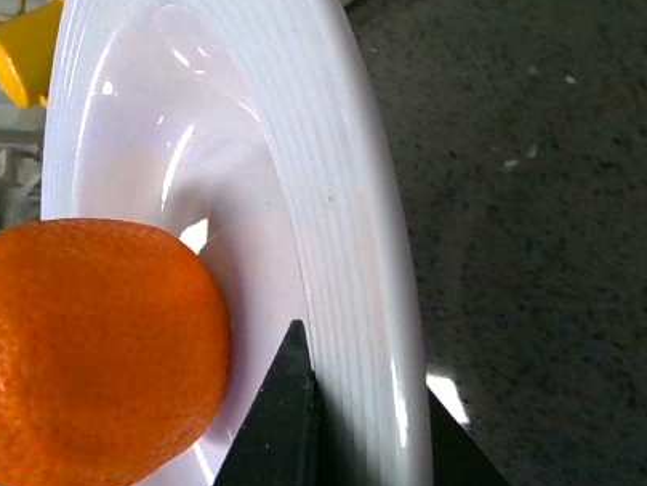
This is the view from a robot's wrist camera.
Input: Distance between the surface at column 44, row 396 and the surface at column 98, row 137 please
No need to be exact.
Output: 10 centimetres
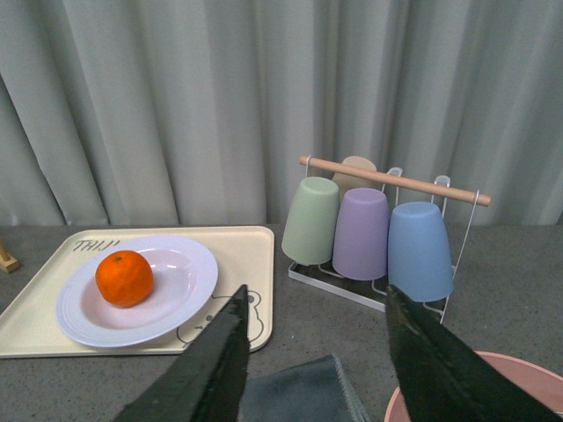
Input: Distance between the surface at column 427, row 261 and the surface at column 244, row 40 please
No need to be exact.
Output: 41 centimetres
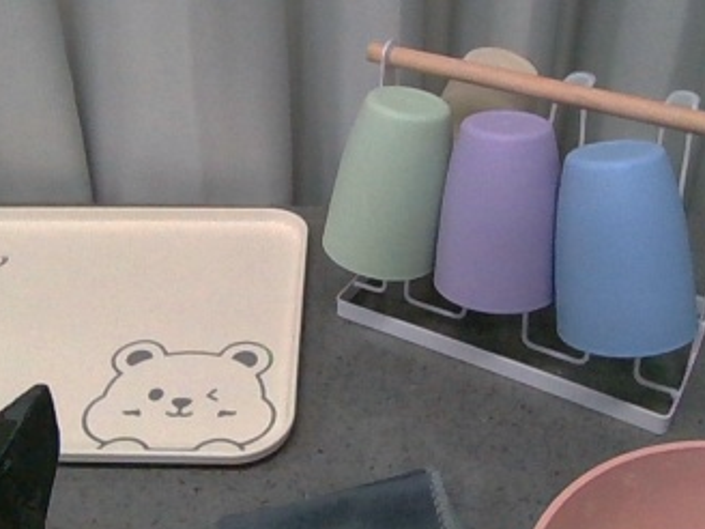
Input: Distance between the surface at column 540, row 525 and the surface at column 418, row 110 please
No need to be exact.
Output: 27 centimetres
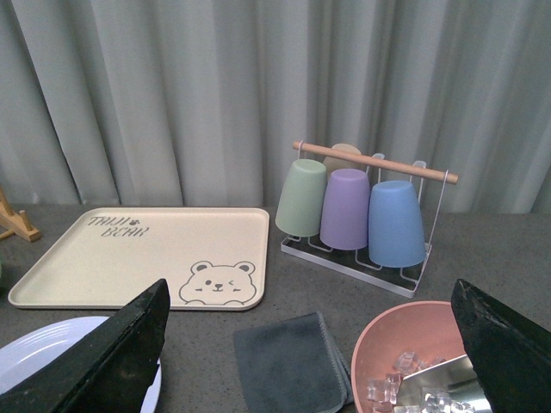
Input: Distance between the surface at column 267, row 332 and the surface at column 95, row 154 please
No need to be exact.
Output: 51 centimetres
